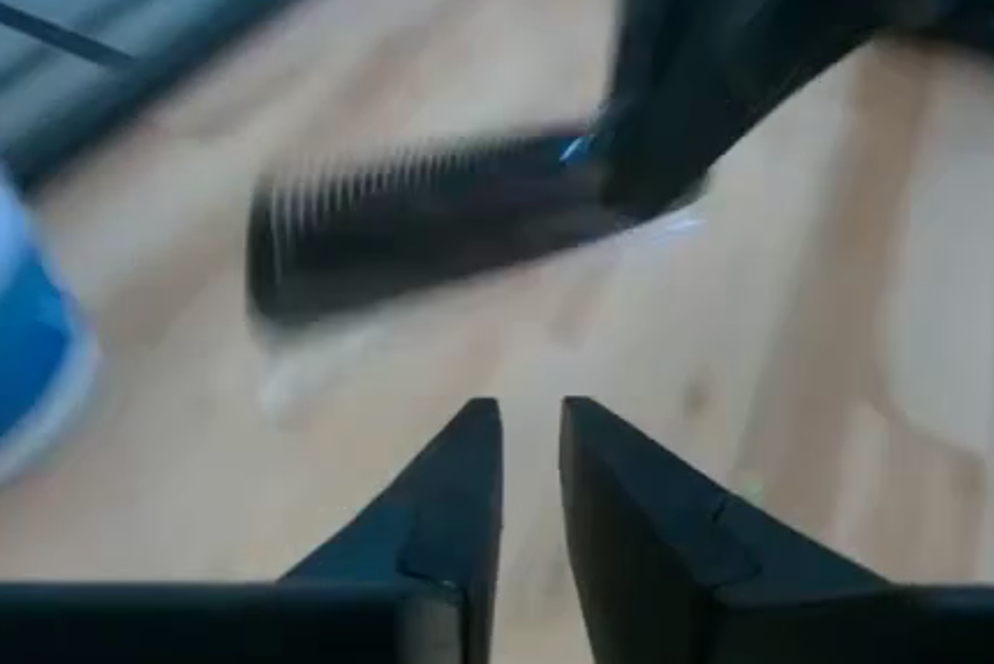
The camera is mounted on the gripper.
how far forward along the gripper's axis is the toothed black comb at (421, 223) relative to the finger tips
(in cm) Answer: 5.7 cm more.
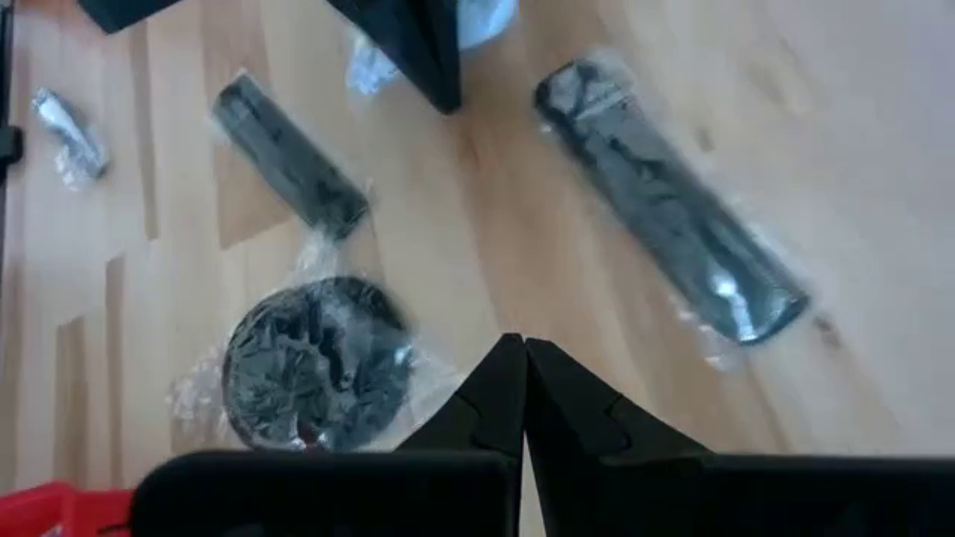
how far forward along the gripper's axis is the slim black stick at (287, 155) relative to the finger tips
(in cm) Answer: 15.3 cm more.
